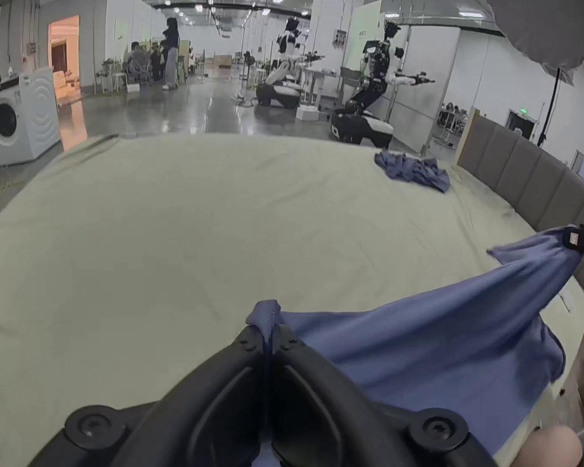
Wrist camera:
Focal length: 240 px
Is the spot at [139, 72] nearer than 300 inches to the camera or not?
A. No
B. Yes
B

quick check: the spot at [247, 258] or the spot at [133, 394] closer to cam?
A. the spot at [247, 258]
B. the spot at [133, 394]
B

In this image, which is closer: the spot at [470, 197] or the spot at [140, 301]?
A. the spot at [470, 197]
B. the spot at [140, 301]
B

the depth at the spot at [138, 304]?
A. 3 inches
B. 6 inches
C. 19 inches
D. 11 inches
D

Kindly provide the distance between the spot at [247, 258] and the spot at [470, 197].
A. 38 inches
B. 143 inches
C. 74 inches
D. 20 inches
A

Camera-to-spot at [354, 136] range?
A. 206 inches
B. 879 inches
C. 426 inches
D. 100 inches
D

